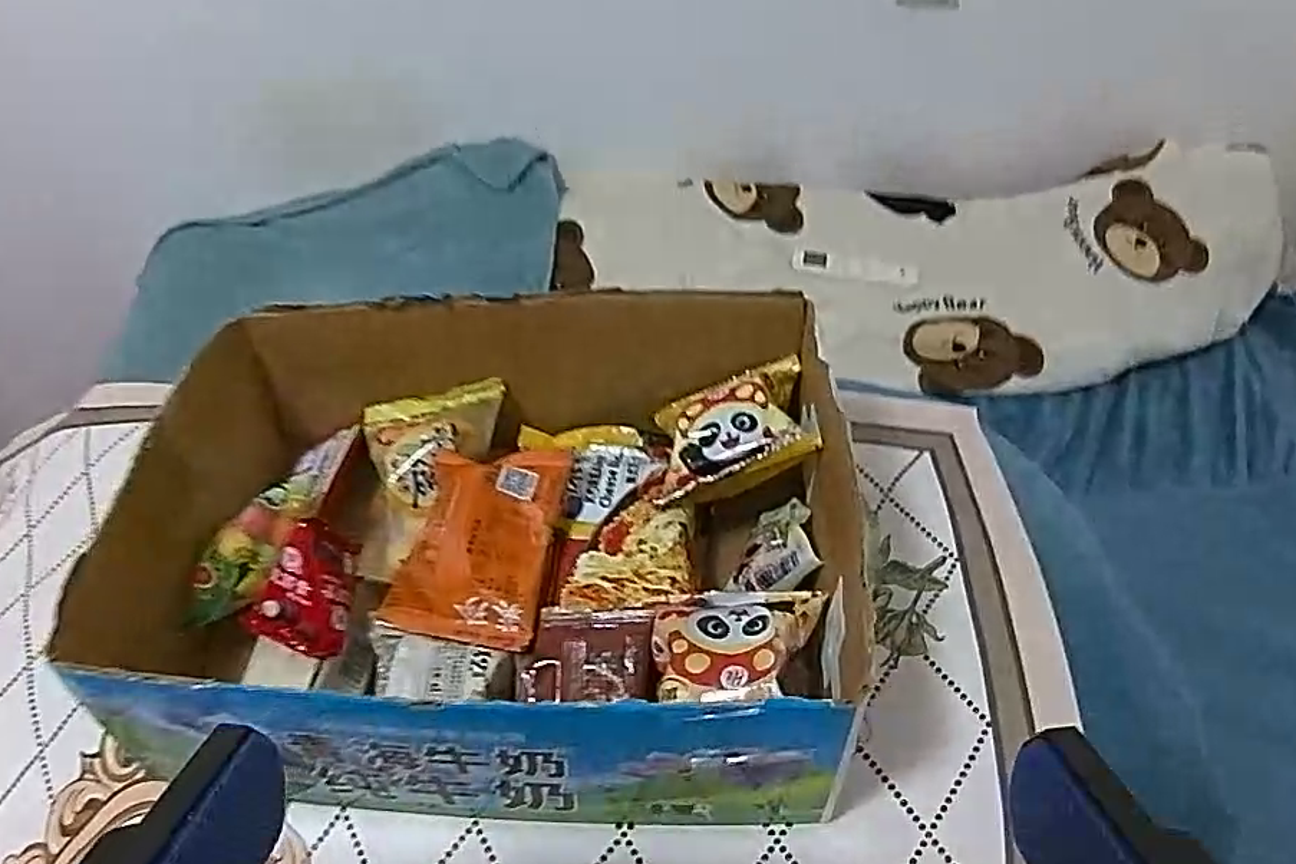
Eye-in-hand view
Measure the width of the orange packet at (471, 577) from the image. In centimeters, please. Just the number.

6.1

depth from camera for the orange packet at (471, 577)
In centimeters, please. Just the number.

39.9

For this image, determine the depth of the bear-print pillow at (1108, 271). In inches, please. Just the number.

39.1

